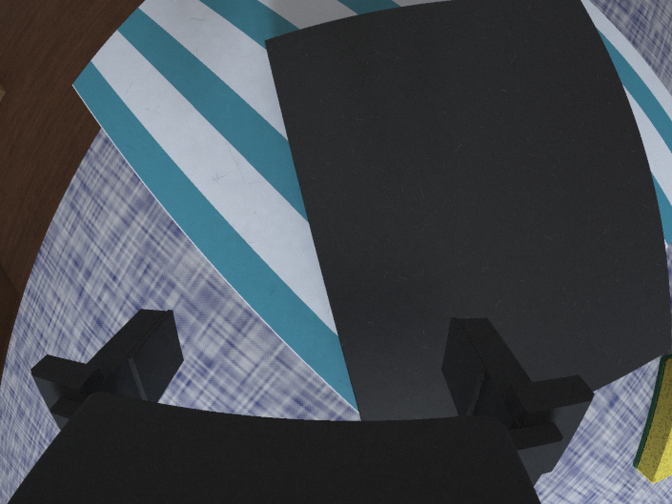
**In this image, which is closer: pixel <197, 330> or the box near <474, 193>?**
The box near <474, 193>.

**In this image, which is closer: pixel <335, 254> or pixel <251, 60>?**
Pixel <335, 254>.

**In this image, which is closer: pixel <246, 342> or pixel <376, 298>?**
Pixel <376, 298>.

